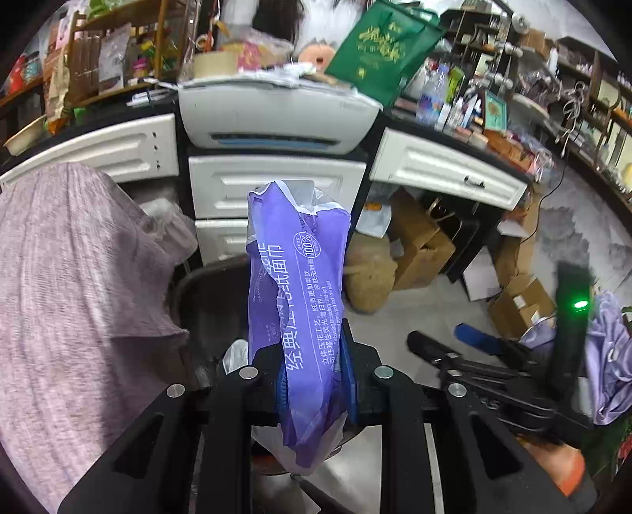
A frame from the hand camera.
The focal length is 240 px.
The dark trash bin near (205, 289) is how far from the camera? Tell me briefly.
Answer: 36.0 centimetres from the camera.
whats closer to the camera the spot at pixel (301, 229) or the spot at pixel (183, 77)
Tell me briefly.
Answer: I'd say the spot at pixel (301, 229).
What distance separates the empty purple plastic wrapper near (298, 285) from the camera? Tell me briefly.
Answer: It's roughly 9.8 centimetres from the lens.
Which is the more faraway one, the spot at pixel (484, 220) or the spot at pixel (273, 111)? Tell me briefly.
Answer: Looks like the spot at pixel (484, 220).
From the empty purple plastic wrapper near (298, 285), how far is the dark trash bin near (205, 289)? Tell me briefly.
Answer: About 31.4 centimetres.
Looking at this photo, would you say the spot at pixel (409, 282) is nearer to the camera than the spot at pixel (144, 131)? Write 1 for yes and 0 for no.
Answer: 0
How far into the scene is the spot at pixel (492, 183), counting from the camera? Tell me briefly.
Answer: About 68.2 centimetres.
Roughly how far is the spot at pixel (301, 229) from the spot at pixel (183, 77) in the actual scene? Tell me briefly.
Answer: The distance is about 54.0 centimetres.
